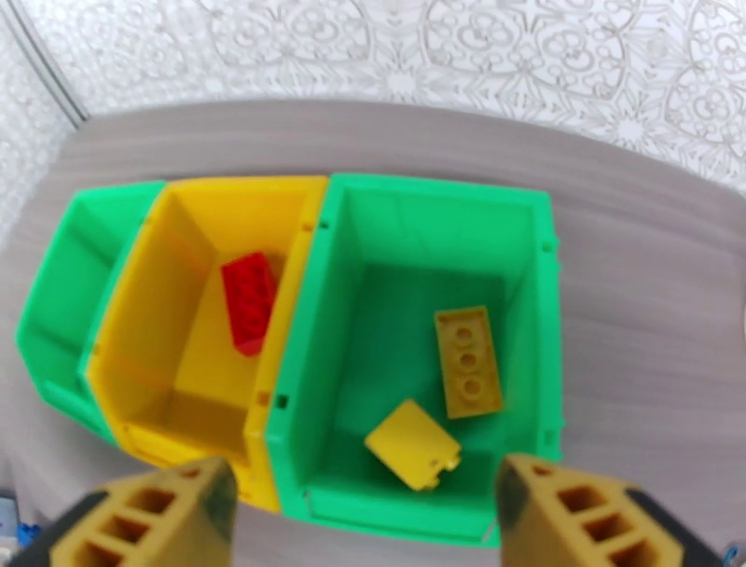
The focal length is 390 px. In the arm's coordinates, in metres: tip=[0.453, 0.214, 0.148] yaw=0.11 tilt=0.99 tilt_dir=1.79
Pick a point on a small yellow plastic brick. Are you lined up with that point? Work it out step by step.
Small yellow plastic brick: pixel (410, 444)
Going straight down, the gripper lands at: (407, 482)
Offset right in the picture ~ 0.002 m
Offset up in the picture ~ 0.020 m
Picture right, in the arm's axes = (cos(yaw), sin(yaw)) = (cos(0.11), sin(0.11)) = (0.994, 0.110)
Picture up, in the arm's axes = (-sin(yaw), cos(yaw)) = (-0.110, 0.994)
Move = offset right * picture right + offset up * picture up = 0.002 * (0.994, 0.110) + 0.020 * (-0.110, 0.994) = (0.000, 0.020) m
New position = tip + move = (0.453, 0.214) + (0.000, 0.020) = (0.453, 0.234) m
Distance to move = sqrt(0.000**2 + 0.020**2) = 0.02000 m
Lined up (within 0.02 m)? 0.02000 >= 0.02, so no
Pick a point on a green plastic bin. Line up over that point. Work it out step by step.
Green plastic bin: pixel (405, 249)
Going straight down, the gripper lands at: (407, 482)
Offset right in the picture ~ 0.003 m
Offset up in the picture ~ 0.139 m
Picture right, in the arm's axes = (cos(yaw), sin(yaw)) = (cos(0.11), sin(0.11)) = (0.994, 0.110)
Picture up, in the arm's axes = (-sin(yaw), cos(yaw)) = (-0.110, 0.994)
Move = offset right * picture right + offset up * picture up = 0.003 * (0.994, 0.110) + 0.139 * (-0.110, 0.994) = (-0.012, 0.138) m
New position = tip + move = (0.453, 0.214) + (-0.012, 0.138) = (0.441, 0.352) m
Distance to move = sqrt((-0.012)**2 + 0.138**2) = 0.139 m
Lined up to begin with (within 0.02 m)? 0.139 >= 0.02, so no
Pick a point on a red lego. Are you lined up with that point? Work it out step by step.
Red lego: pixel (250, 284)
Going straight down, the gripper lands at: (407, 482)
Offset right in the picture ~ -0.097 m
Offset up in the picture ~ 0.121 m
Picture right, in the arm's axes = (cos(yaw), sin(yaw)) = (cos(0.11), sin(0.11)) = (0.994, 0.110)
Picture up, in the arm's axes = (-sin(yaw), cos(yaw)) = (-0.110, 0.994)
Move = offset right * picture right + offset up * picture up = -0.097 * (0.994, 0.110) + 0.121 * (-0.110, 0.994) = (-0.110, 0.110) m
New position = tip + move = (0.453, 0.214) + (-0.110, 0.110) = (0.343, 0.324) m
Distance to move = sqrt((-0.110)**2 + 0.110**2) = 0.156 m
Lined up (within 0.02 m)? 0.156 >= 0.02, so no
